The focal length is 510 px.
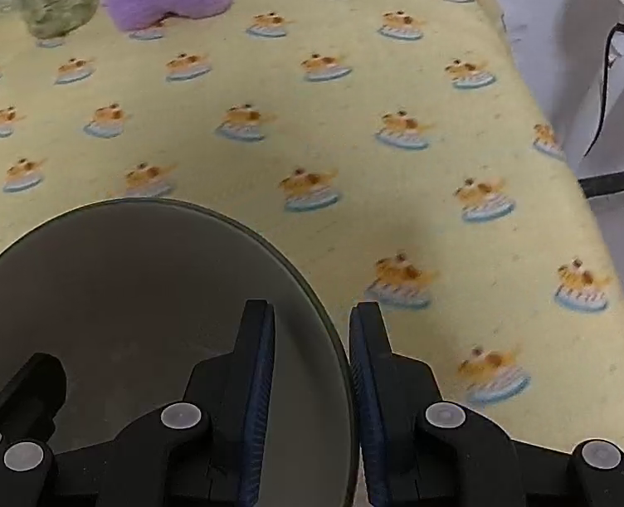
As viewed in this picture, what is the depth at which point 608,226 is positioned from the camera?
3.567ft

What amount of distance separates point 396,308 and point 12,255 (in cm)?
21.4

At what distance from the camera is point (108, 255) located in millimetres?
135

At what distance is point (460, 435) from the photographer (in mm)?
75

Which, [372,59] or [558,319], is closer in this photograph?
[558,319]

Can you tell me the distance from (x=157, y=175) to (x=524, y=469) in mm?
325

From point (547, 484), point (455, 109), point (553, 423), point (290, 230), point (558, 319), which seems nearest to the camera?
point (547, 484)

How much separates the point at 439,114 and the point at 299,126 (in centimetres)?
10.4

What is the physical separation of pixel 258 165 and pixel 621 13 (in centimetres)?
45.1

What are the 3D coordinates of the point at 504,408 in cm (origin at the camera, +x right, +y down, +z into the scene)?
(10.6, 8.8, 26.1)

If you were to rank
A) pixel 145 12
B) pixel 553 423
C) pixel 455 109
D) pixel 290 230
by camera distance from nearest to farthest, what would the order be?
1. pixel 553 423
2. pixel 290 230
3. pixel 455 109
4. pixel 145 12

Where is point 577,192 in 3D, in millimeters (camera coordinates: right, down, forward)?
(187, -39, 323)

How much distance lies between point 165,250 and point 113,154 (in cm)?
26.5

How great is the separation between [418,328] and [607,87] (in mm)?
451

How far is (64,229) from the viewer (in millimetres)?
132

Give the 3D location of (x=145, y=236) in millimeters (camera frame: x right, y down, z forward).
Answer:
(-45, -4, 132)

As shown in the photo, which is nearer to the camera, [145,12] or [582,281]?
[582,281]

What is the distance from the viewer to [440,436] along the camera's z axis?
0.247ft

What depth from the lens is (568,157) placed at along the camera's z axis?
2.241 feet

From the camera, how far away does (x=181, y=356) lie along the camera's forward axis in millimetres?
140

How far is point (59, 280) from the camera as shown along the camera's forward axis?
5.34 inches

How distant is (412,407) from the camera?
85 millimetres

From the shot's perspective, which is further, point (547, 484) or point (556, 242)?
point (556, 242)
